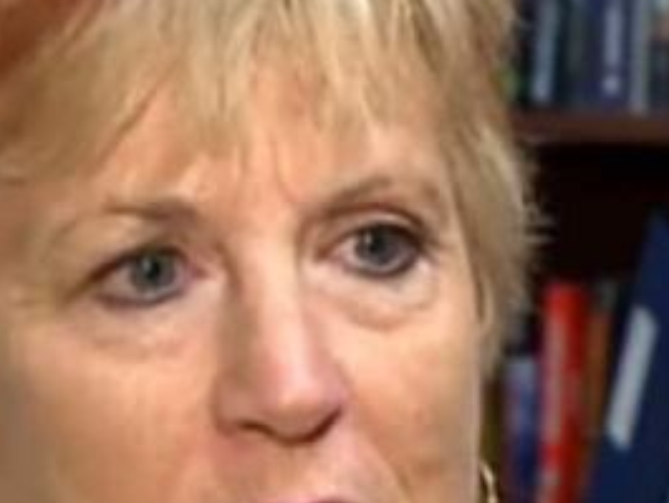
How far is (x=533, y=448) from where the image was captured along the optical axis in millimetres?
2328

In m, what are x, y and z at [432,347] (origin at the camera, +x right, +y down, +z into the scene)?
(0.04, 0.03, 1.21)

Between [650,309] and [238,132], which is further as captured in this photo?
[650,309]

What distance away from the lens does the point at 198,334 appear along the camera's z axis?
118 cm

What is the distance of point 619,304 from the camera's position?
232cm

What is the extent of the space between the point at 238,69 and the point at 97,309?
10cm

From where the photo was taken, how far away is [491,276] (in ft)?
4.24

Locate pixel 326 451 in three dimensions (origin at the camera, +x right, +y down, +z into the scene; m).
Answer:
(0.00, 0.07, 1.16)

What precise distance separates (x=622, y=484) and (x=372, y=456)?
110 cm

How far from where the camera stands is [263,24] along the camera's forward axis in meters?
1.20

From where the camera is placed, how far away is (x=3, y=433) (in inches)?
48.2

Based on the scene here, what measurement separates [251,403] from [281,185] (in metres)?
0.08

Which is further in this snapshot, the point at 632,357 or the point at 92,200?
the point at 632,357

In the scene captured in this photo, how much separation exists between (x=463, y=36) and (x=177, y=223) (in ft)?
0.48

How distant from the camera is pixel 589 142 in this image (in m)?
2.30

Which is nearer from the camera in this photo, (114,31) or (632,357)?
(114,31)

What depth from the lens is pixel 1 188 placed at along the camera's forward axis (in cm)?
121

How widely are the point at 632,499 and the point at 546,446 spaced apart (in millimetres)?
99

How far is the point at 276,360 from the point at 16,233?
0.12m

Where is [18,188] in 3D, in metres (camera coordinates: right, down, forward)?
(-0.12, -0.02, 1.21)

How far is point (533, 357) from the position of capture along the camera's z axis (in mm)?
2335
